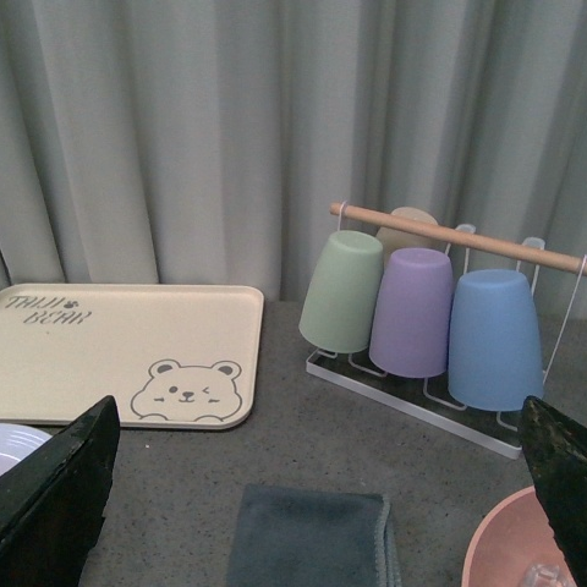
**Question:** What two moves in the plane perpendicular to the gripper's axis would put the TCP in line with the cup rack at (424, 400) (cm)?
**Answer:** right 14.8 centimetres, then down 26.5 centimetres

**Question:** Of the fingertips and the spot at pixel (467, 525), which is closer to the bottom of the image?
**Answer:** the spot at pixel (467, 525)

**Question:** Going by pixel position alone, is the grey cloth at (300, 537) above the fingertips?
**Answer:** no

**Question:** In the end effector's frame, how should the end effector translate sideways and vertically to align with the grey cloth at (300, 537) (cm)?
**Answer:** right 1.5 centimetres, then down 26.7 centimetres

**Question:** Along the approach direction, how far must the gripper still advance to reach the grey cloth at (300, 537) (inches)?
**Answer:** roughly 5.9 inches

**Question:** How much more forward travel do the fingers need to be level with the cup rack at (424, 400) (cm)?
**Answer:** roughly 29.9 centimetres

